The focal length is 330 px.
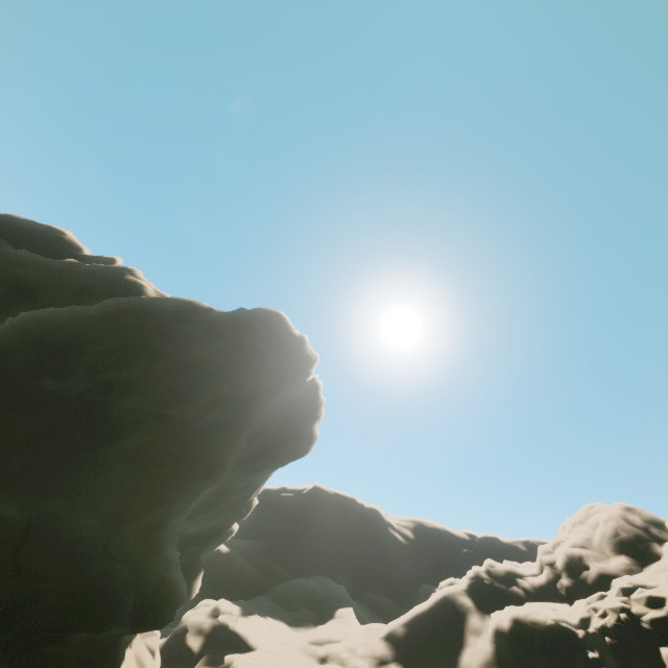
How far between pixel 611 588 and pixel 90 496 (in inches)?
1236

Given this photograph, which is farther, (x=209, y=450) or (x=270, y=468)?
(x=270, y=468)

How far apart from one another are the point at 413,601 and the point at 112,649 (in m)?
46.7

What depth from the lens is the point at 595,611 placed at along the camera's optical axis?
1955 cm

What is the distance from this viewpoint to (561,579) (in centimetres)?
2580

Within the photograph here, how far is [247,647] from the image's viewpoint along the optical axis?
75.6 ft

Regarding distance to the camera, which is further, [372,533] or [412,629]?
[372,533]

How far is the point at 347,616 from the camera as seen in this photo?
29.9 meters

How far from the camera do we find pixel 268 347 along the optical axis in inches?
830

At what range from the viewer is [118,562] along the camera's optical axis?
11883 mm

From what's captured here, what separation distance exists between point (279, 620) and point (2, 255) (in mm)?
34727

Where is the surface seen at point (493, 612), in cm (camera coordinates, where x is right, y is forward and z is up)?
(1243, 2608, -2172)

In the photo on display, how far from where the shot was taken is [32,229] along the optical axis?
1162 inches

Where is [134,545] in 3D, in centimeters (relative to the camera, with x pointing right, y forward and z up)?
(-757, 1266, -801)

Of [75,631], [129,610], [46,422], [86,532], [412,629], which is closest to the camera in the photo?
[75,631]

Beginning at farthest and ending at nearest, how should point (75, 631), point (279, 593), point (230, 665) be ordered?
point (279, 593)
point (230, 665)
point (75, 631)

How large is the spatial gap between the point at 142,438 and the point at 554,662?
87.7 ft

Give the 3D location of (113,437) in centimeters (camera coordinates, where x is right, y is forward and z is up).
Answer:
(-969, 1466, -456)

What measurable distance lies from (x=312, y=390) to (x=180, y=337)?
46.8 feet

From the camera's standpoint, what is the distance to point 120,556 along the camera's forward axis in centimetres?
1220

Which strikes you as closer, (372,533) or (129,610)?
(129,610)

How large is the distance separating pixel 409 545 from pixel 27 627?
1973 inches

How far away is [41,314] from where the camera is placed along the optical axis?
15531mm
